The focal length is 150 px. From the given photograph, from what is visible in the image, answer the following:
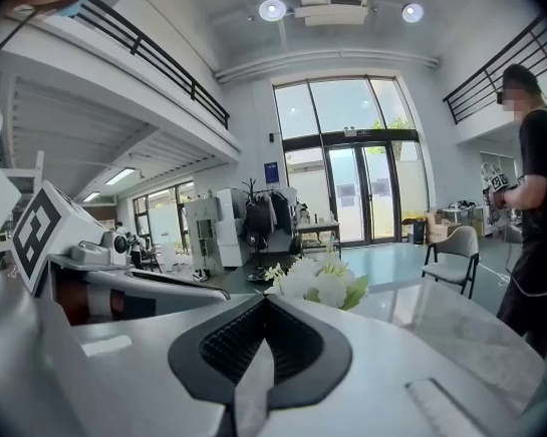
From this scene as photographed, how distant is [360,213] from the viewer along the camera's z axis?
3.175m

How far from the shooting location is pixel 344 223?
3.272 metres

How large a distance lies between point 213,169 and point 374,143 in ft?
12.882

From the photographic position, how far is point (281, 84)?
3263mm

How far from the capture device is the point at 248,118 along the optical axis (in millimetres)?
3253

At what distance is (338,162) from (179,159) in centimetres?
373.5

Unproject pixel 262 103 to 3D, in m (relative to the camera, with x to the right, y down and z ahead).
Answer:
(-0.252, -2.781, 3.162)

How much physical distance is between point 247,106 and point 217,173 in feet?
6.066

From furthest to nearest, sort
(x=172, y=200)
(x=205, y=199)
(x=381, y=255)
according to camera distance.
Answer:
(x=172, y=200), (x=205, y=199), (x=381, y=255)

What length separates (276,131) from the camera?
10.327 ft

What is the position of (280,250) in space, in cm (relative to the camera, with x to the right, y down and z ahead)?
(14.9, 66.8, 315.7)

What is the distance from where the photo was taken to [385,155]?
9.624 ft

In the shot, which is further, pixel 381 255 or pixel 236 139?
pixel 236 139

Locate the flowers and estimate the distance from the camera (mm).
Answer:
[321,282], 173 mm

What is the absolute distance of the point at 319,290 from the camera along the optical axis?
17.2cm

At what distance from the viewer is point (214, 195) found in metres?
3.435

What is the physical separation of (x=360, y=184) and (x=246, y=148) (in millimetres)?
2731
